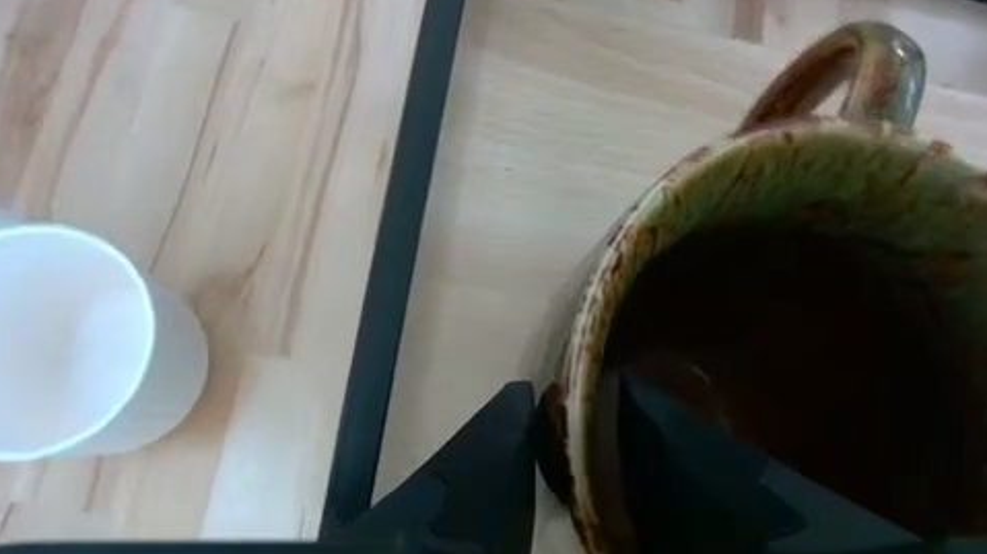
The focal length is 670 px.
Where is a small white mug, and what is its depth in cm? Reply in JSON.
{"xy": [38, 347], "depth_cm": 30.2}
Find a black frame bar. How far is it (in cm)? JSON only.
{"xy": [398, 248], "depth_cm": 18.7}
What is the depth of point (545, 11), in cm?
23.6
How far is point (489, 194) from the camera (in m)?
0.22
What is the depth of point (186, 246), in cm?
34.8
